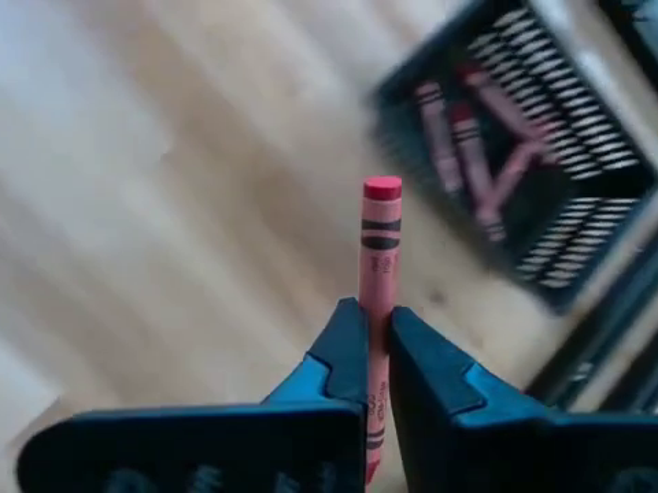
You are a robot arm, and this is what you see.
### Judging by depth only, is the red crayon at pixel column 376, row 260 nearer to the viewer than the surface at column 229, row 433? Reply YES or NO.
NO.

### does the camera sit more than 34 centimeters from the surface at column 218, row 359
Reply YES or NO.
NO.

